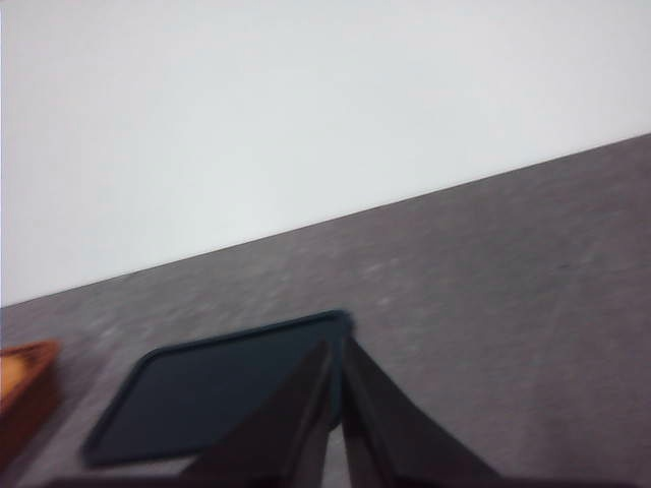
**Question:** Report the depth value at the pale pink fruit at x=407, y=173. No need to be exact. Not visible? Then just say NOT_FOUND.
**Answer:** NOT_FOUND

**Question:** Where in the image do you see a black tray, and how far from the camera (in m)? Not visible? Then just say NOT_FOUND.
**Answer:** x=202, y=391, 0.47m

